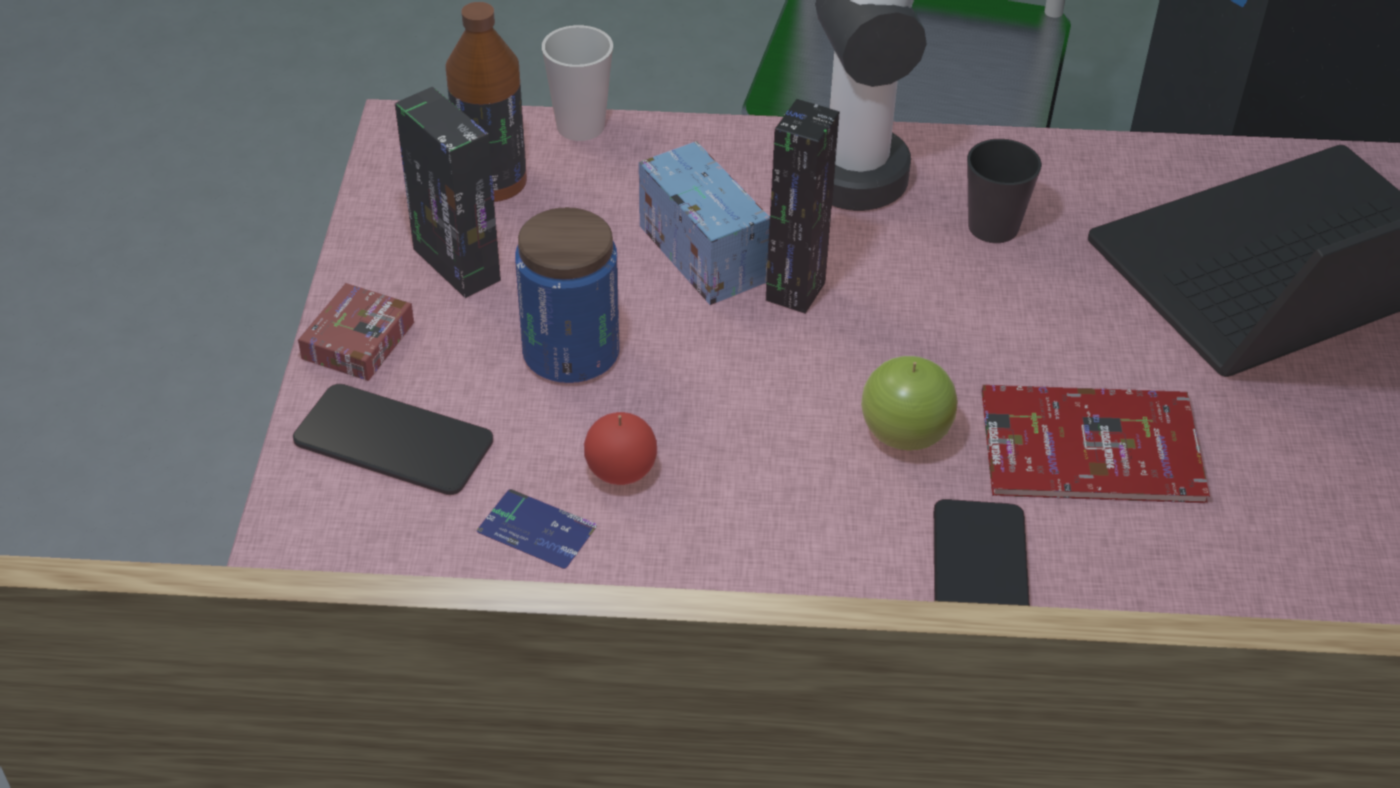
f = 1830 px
### How do the spot at (x=842, y=223) and the jar @ (x=568, y=294) compare, which is closer to the camera?
the jar @ (x=568, y=294)

### What's the distance to the box @ (x=449, y=191) from the camera position in cm? Roughly is fine. Don't use digits.
one hundred sixty-two centimetres

### camera-to-spot at (x=1381, y=163) minus camera-to-phone @ (x=394, y=438) in cm? Roughly is fine. Don't use digits.
thirty centimetres

### Would you say the spot at (x=1078, y=136) or the spot at (x=1277, y=345) is farther from the camera?
the spot at (x=1078, y=136)

